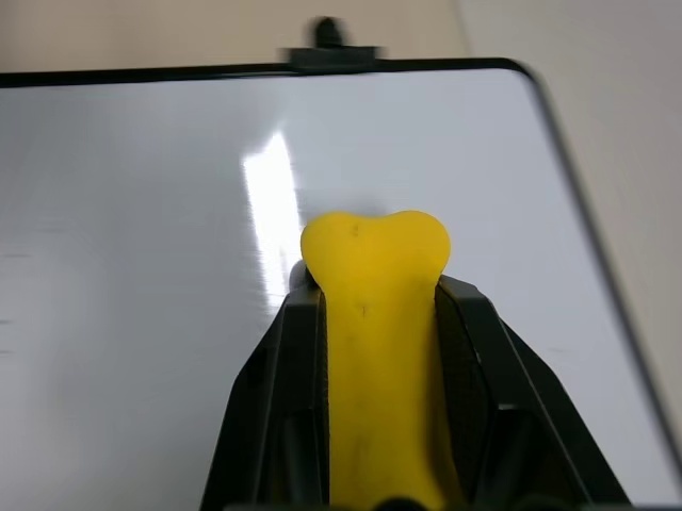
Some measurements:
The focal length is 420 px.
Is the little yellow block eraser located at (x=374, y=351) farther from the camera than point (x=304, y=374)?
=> yes
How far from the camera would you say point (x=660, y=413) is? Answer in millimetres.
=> 113 millimetres
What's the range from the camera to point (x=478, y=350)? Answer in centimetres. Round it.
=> 7 centimetres
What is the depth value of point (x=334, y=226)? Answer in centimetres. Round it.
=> 10 centimetres
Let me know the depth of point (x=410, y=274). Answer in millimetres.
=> 94 millimetres
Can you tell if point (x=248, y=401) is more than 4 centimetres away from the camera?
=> yes
